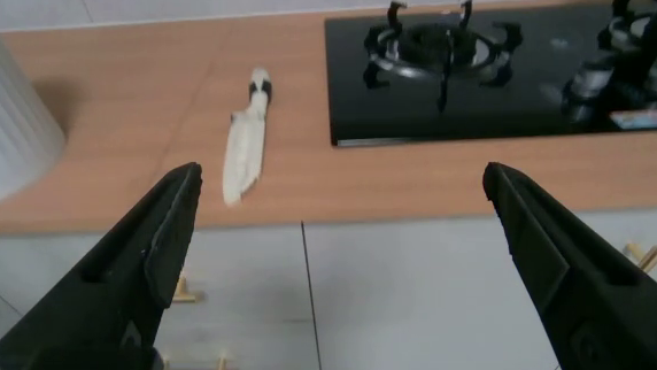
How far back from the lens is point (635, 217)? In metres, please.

The camera is 0.379 meters from point (635, 217).

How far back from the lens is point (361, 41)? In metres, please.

The camera is 0.570 meters from point (361, 41).

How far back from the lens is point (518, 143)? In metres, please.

The camera is 0.400 meters from point (518, 143).

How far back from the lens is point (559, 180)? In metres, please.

The camera is 0.365 meters from point (559, 180).

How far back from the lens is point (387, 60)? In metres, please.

The camera is 0.527 meters from point (387, 60).

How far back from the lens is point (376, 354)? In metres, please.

The camera is 0.678 meters from point (376, 354).

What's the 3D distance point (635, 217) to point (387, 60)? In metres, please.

The distance is about 0.336 meters.

